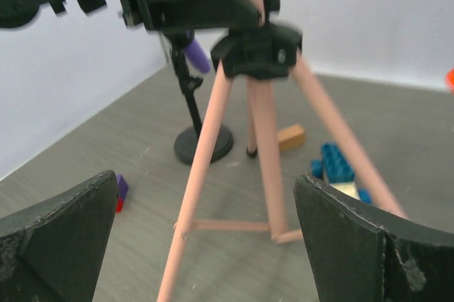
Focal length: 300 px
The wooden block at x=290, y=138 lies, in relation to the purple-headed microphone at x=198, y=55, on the right side of it in the image.
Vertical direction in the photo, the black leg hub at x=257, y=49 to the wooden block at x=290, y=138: down.
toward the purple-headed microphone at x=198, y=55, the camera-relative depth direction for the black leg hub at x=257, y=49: farther
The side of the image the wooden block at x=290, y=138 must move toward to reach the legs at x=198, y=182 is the left.
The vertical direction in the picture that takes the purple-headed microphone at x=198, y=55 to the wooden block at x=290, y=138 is down.
